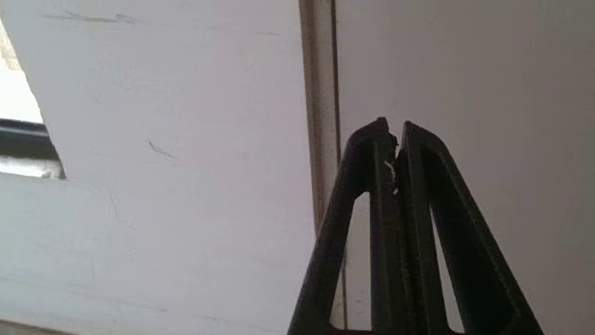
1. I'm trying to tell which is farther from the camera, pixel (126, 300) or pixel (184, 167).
pixel (126, 300)
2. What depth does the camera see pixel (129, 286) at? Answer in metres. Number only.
1.133
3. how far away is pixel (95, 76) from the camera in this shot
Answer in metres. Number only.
0.839
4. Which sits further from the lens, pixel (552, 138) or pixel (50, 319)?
pixel (50, 319)
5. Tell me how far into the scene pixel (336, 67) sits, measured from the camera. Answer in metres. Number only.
0.770
